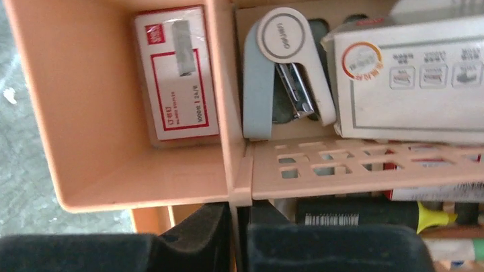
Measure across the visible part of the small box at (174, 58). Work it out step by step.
Physical span ~ 6.8 cm
Edge pixels: (168, 10), (184, 137)
Span in pixels = sqrt((184 - 168)**2 + (137 - 10)**2) = 128 px
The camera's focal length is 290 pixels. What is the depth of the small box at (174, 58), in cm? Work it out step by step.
Depth = focal length * physical span / span in pixels = 290 * 6.8 / 128 = 15.4 cm
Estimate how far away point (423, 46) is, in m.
0.121
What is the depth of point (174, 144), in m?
0.172
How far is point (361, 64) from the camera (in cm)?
13.2
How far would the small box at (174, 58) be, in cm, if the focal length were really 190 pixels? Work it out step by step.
Depth = focal length * physical span / span in pixels = 190 * 6.8 / 128 = 10.1 cm
